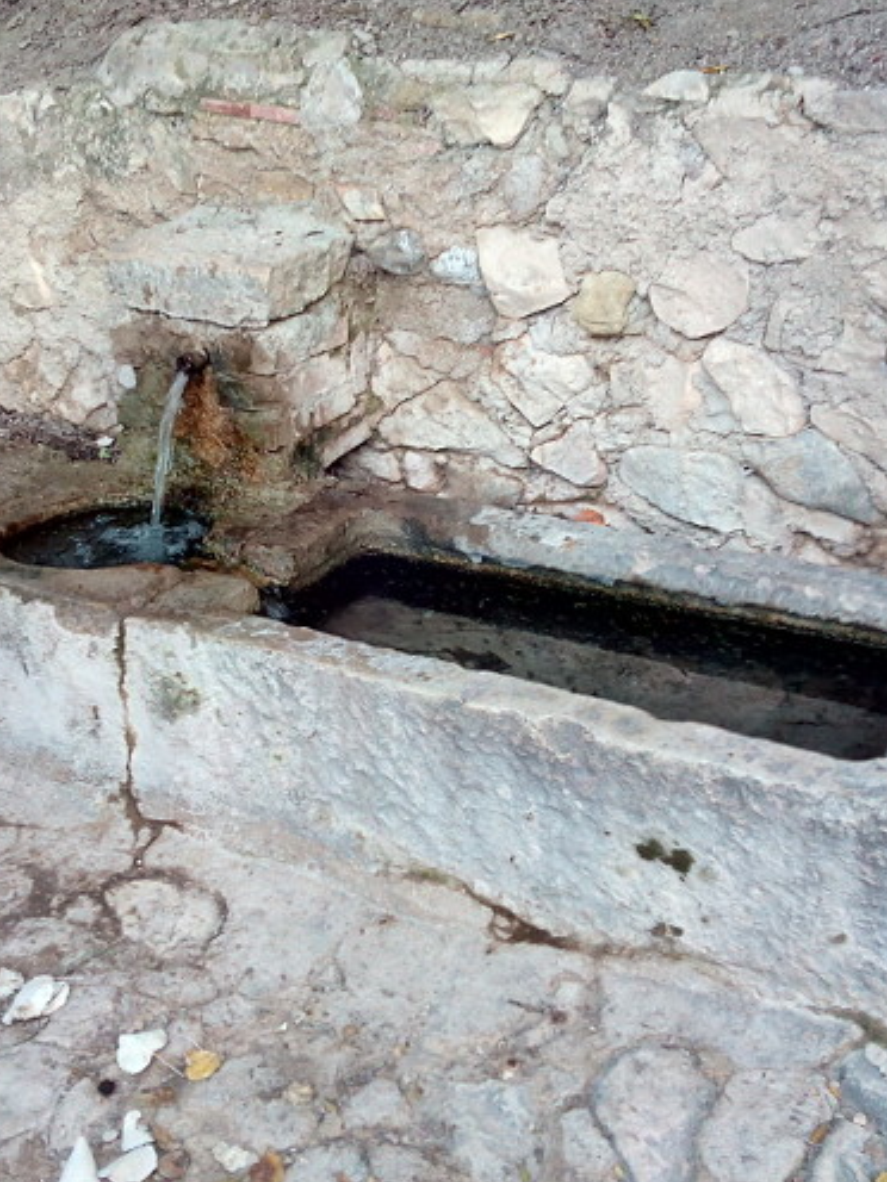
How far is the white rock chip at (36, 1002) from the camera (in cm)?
218.9
